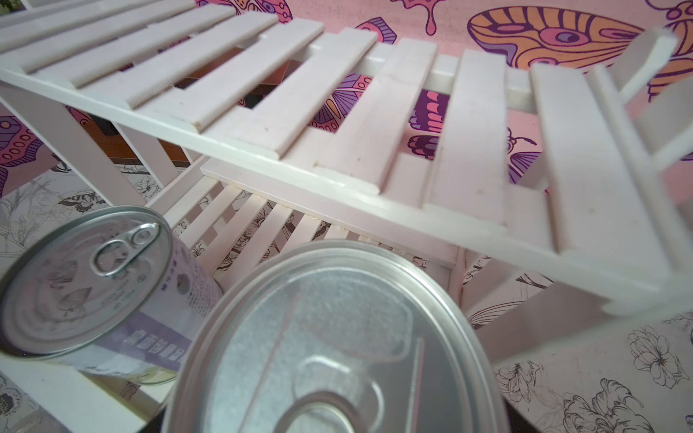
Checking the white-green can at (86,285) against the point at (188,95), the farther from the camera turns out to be the white-green can at (86,285).
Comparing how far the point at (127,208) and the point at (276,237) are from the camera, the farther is the point at (276,237).
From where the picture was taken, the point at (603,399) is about 10.5 inches away.
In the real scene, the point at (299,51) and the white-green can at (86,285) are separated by 5.8 inches, point to point.
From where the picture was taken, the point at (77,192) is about 17.1 inches away.
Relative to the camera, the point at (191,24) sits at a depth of 5.3 inches.
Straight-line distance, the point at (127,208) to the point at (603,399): 18.5 inches.
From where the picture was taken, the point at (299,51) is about 4.8 inches away.
